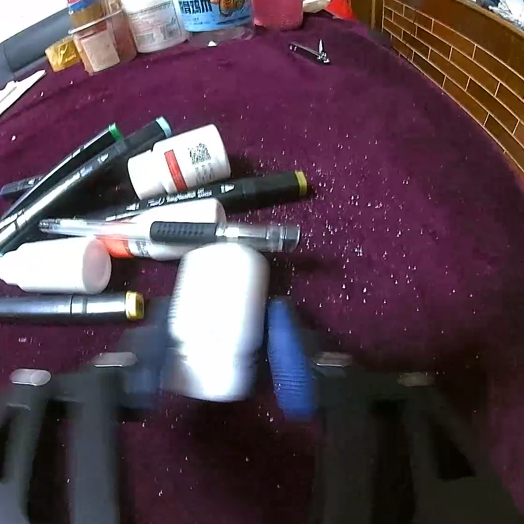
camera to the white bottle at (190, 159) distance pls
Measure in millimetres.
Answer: about 152 millimetres
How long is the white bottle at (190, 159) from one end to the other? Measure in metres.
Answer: about 0.056 metres
